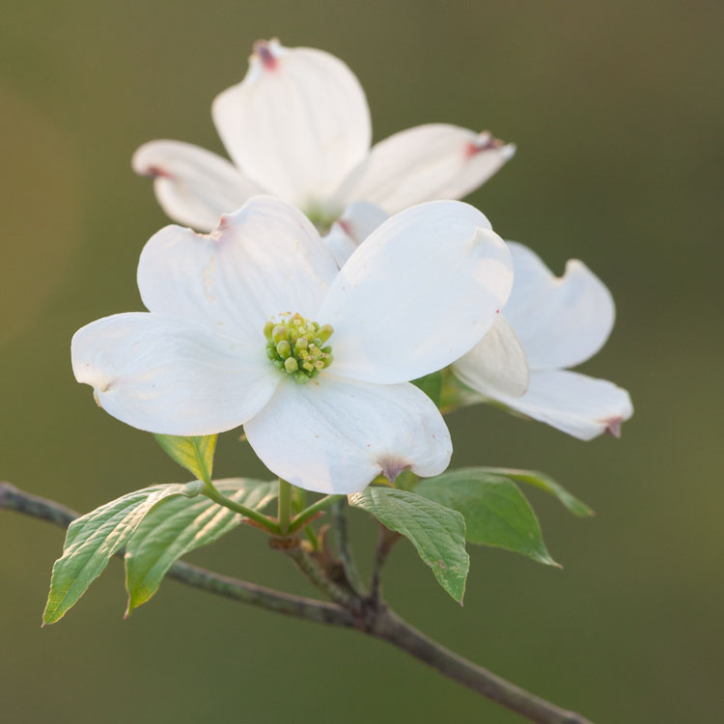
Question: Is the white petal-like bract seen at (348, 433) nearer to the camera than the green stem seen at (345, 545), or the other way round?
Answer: white petal-like bract

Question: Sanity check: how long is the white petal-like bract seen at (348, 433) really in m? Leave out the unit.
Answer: 0.034

